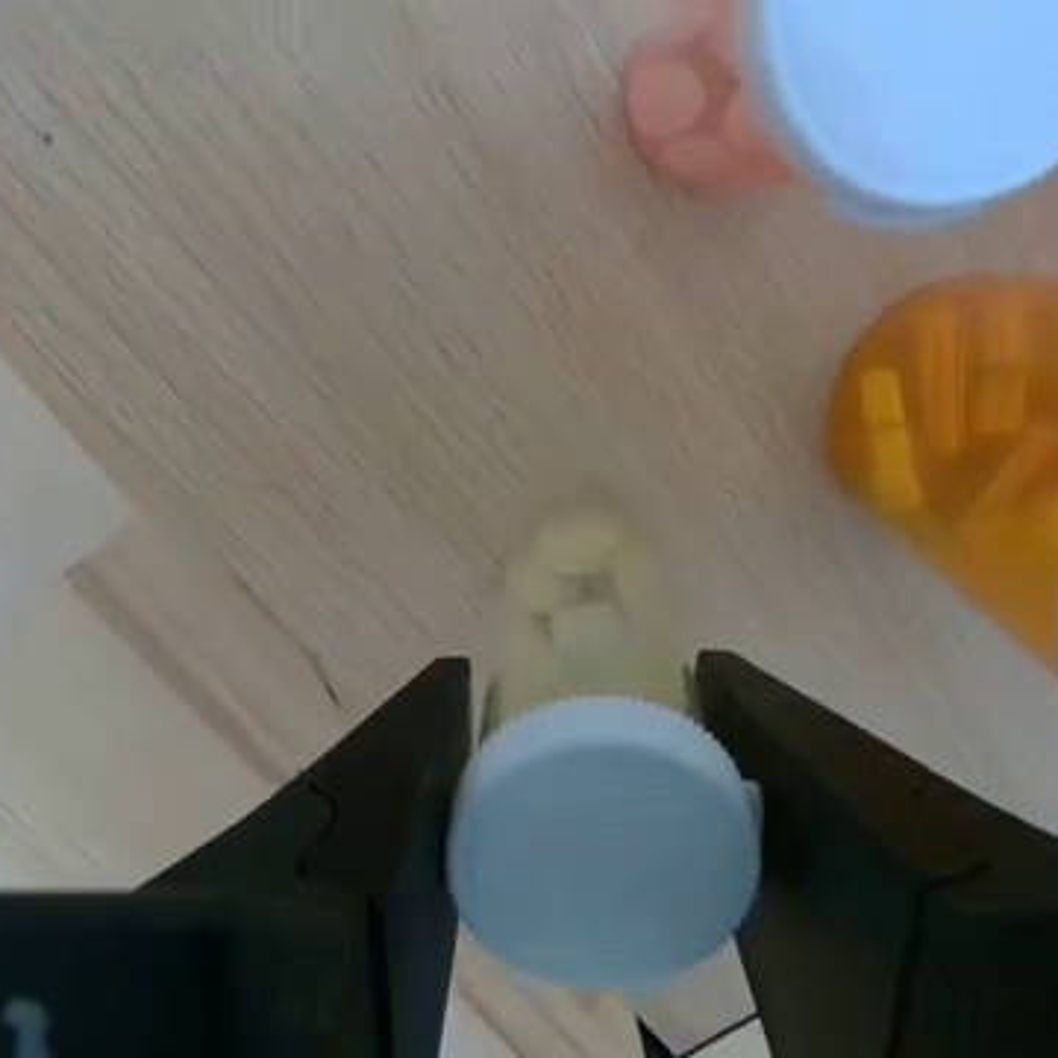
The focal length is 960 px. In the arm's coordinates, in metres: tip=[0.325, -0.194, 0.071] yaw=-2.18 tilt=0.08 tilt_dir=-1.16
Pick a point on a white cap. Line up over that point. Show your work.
White cap: at (603, 833)
Spot straight below the gripper: (566, 694)
Offset right in the image ≈ -0.002 m
Offset up in the image ≈ 0.005 m, after correcting for the viewing angle (in raw pixels, the point is below the landing spot)
Image right, in the arm's axes = (cos(yaw), sin(yaw)) = (cos(-2.18), sin(-2.18)) = (-0.572, -0.820)
Image up, in the arm's axes = (-sin(yaw), cos(yaw)) = (0.820, -0.572)
Move = offset right · image right + offset up · image up = -0.002 · (-0.572, -0.820) + 0.005 · (0.820, -0.572) = (0.005, -0.001) m
Goal = tip + move = (0.325, -0.194) + (0.005, -0.001) = (0.330, -0.195) m
Distance to move = √(0.005² + (-0.001)²) = 0.005 m
Lined up already (within 0.02 m)? 0.005 < 0.02, so yes
